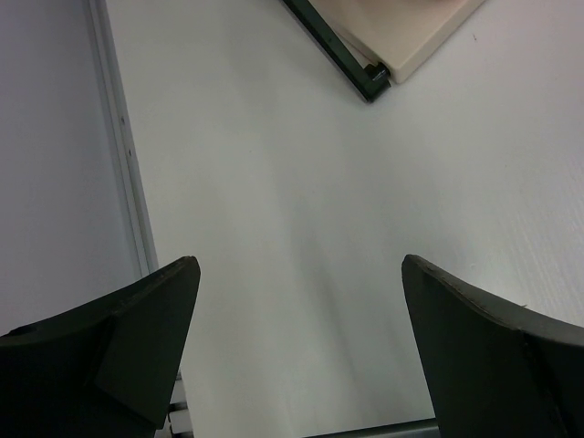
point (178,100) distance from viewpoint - 390 mm
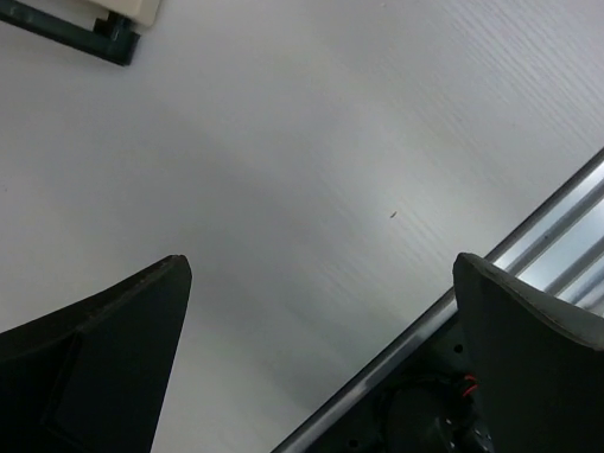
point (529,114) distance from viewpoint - 290 mm
